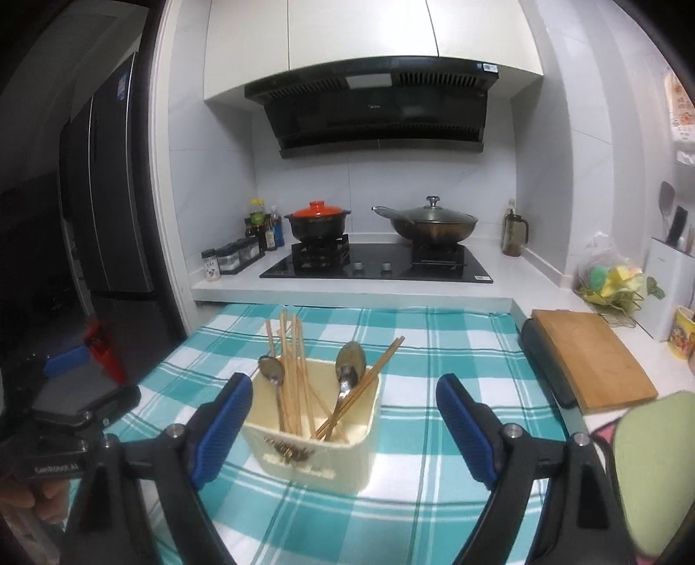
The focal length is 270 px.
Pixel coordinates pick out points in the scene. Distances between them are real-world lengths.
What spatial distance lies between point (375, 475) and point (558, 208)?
2.968 ft

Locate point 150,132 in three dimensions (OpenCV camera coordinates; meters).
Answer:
(-0.617, -0.537, 0.557)

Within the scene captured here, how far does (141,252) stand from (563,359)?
1.25m

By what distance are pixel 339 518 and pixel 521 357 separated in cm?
48.0

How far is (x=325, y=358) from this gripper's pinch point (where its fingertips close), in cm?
42.8

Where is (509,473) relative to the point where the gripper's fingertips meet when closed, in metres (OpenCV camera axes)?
(0.050, 0.016, -0.072)

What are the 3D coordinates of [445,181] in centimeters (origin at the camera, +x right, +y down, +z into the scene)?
(45.2, -52.6, 103.5)

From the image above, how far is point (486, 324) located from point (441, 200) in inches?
27.40

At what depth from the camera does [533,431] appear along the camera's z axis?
0.31 meters

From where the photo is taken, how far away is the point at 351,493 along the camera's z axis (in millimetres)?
274

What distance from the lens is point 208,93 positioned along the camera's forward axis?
709 millimetres

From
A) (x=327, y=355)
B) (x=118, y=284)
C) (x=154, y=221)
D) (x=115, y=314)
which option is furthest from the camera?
(x=115, y=314)

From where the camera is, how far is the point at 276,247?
4.050 ft

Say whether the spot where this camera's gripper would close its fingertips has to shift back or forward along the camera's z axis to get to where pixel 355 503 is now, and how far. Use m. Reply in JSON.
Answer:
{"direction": "forward", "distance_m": 0.135}

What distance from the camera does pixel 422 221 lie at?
76.0cm

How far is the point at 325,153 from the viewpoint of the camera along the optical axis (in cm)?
109.7

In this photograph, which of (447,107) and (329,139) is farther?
(329,139)

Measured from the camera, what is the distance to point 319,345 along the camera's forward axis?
591 mm

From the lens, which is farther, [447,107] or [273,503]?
[447,107]

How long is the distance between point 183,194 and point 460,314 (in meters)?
0.96

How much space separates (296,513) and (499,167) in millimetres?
1333

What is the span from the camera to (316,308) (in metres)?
0.76

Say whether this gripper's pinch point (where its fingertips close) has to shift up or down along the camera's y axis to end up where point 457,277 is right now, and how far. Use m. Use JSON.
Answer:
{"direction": "up", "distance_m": 0.104}

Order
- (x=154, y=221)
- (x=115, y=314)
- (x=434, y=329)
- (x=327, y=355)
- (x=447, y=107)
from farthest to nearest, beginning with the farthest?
(x=115, y=314), (x=447, y=107), (x=154, y=221), (x=434, y=329), (x=327, y=355)

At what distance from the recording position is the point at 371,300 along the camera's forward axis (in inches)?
27.98

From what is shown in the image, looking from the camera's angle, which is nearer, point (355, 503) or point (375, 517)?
point (375, 517)

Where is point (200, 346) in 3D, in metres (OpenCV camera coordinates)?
(-0.367, 0.118, 0.611)
